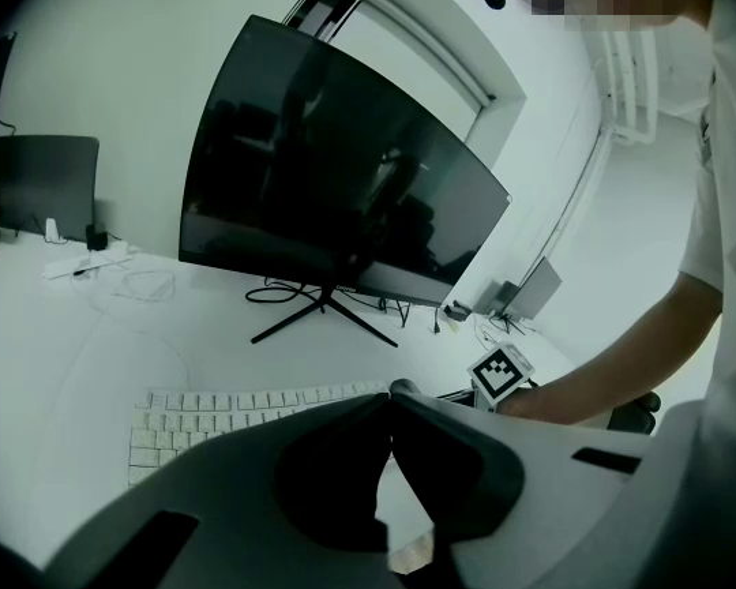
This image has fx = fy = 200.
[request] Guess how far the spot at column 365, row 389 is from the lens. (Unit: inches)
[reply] 13.8 in
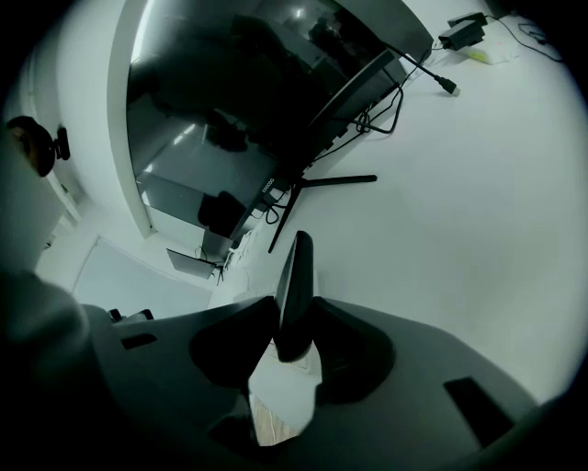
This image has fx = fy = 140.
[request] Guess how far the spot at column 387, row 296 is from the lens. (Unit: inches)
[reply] 4.5 in
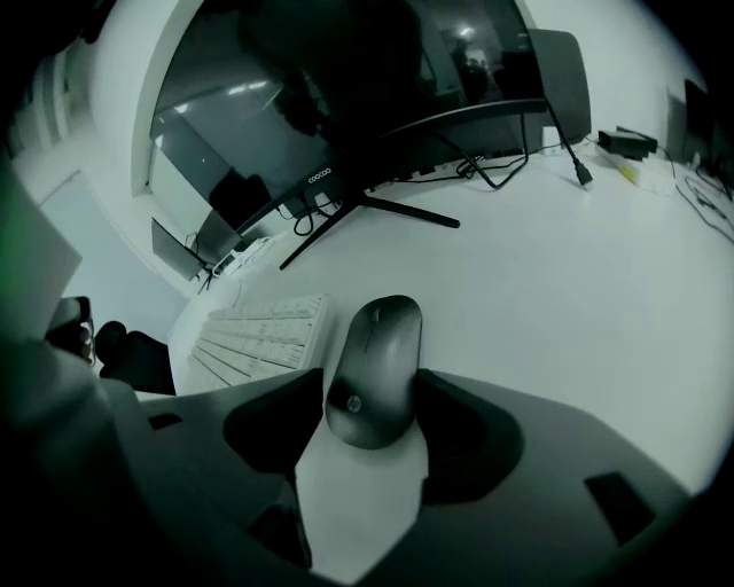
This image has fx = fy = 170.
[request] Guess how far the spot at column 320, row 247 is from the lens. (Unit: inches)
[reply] 12.2 in
